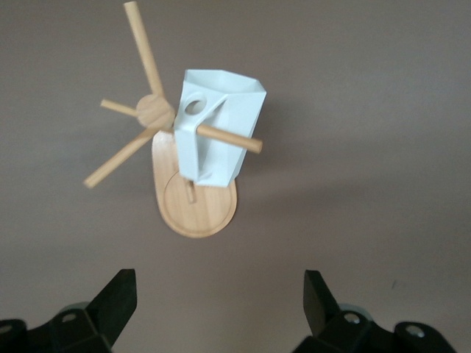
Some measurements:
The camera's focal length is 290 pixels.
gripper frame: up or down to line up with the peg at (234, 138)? Move up.
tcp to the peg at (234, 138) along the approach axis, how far 2.7 in ahead.
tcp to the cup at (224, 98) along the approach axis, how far 3.6 in ahead.
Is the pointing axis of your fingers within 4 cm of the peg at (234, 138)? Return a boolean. False
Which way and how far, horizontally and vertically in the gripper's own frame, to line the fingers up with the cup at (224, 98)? Move the gripper 0.1 in left and 4.9 in up.
